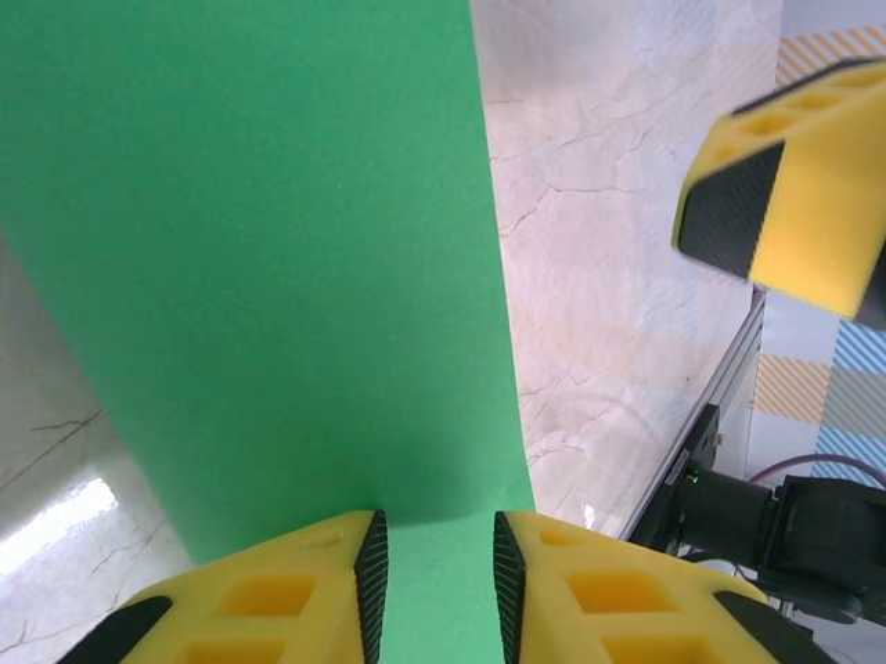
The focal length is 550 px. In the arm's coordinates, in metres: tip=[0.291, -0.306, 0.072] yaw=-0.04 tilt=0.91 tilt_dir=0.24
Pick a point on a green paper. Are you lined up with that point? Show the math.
Green paper: pixel (247, 215)
Going straight down, the gripper lands at: (368, 505)
Gap right in the image ≈ -0.013 m
Gap up in the image ≈ 0.055 m
Image right, in the arm's axes = (cos(yaw), sin(yaw)) = (cos(-0.04), sin(-0.04)) = (0.999, -0.040)
Image up, in the arm's axes = (-sin(yaw), cos(yaw)) = (0.040, 0.999)
Move = gap right * image right + gap up * image up = -0.013 * (0.999, -0.040) + 0.055 * (0.040, 0.999) = (-0.011, 0.055) m
New position = tip + move = (0.291, -0.306) + (-0.011, 0.055) = (0.280, -0.251) m
Distance to move = sqrt((-0.011)^2 + 0.055^2) = 0.056 m
Lined up (within 0.02 m)? 0.056 >= 0.02, so no
